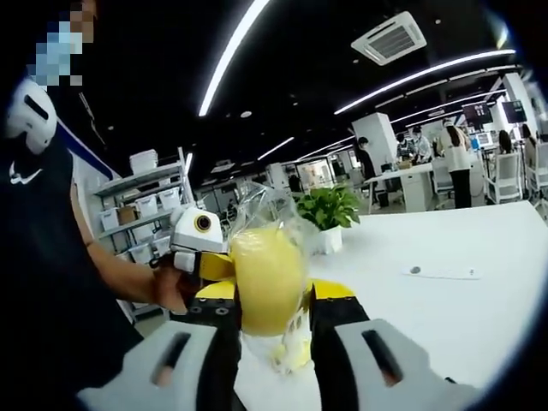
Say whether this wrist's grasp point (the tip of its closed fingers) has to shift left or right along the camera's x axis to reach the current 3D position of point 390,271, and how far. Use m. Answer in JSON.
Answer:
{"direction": "right", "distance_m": 0.380}

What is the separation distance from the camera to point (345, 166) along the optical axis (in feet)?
18.326

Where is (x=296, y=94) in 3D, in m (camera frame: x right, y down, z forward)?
(0.414, -2.093, 3.039)

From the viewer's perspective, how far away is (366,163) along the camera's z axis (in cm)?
354.6

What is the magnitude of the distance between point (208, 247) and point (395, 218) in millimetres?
1064

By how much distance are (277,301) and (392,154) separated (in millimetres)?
5491

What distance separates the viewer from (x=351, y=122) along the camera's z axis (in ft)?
16.141

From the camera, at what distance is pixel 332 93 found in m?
3.156

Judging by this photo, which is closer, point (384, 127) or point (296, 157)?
point (384, 127)

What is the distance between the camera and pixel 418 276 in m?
0.390

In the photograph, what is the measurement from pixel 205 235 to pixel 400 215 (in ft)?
3.668

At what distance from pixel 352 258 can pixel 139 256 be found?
2.343m

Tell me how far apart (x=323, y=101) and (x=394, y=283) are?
156.96 inches

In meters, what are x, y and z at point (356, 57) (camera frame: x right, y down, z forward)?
(1.274, -2.270, 1.927)

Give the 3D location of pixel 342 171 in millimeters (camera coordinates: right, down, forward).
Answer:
(2126, -983, 5426)

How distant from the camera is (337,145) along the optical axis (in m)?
5.520

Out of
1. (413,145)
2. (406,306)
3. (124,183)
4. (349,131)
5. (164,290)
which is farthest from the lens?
(349,131)

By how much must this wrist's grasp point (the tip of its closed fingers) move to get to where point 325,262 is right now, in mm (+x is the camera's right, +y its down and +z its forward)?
(213, 212, 624)

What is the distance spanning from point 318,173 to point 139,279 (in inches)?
224.10

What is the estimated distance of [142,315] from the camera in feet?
5.533

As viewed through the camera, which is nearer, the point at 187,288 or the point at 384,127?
the point at 187,288

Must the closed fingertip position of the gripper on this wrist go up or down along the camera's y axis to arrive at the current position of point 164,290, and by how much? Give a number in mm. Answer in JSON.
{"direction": "down", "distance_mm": 77}

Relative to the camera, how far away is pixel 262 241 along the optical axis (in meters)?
0.110

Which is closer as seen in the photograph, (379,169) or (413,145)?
(413,145)

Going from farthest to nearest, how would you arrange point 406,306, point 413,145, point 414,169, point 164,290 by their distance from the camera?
point 413,145
point 414,169
point 406,306
point 164,290

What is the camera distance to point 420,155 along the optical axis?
2654 millimetres

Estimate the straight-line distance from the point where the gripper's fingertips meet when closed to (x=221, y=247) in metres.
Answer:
0.160
